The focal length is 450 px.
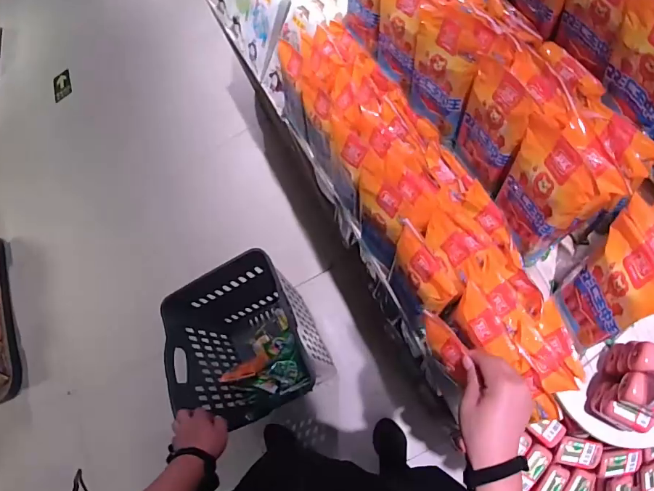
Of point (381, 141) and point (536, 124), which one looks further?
point (381, 141)

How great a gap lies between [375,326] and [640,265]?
117.5cm

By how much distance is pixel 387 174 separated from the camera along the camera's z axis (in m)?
0.736

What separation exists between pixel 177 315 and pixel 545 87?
1.180 m

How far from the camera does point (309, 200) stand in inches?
76.32

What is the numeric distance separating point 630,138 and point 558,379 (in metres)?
0.346

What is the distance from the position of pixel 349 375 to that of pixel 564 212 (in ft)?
3.952

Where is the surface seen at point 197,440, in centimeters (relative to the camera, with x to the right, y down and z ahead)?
(-20.6, 34.0, 69.3)

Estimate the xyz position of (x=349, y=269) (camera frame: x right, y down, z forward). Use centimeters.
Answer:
(8.6, 9.3, 174.4)

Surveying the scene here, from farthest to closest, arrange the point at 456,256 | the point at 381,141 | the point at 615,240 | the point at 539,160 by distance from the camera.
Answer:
the point at 381,141, the point at 456,256, the point at 539,160, the point at 615,240

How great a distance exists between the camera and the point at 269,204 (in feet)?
6.455

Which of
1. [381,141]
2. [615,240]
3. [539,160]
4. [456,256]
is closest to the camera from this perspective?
[615,240]

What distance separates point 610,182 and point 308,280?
54.02 inches

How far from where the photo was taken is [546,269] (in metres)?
0.691

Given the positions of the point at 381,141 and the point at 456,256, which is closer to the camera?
the point at 456,256

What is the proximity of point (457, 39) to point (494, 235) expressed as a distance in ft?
1.003

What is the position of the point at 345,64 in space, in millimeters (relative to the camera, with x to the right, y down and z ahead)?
(43, -349, 826)

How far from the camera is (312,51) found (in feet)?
2.751

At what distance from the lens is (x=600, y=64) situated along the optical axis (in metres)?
0.526

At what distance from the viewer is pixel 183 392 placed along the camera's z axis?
45.47 inches

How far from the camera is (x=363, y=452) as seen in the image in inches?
60.52

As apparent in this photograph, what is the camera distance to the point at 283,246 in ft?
6.147

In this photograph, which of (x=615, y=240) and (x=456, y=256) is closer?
(x=615, y=240)
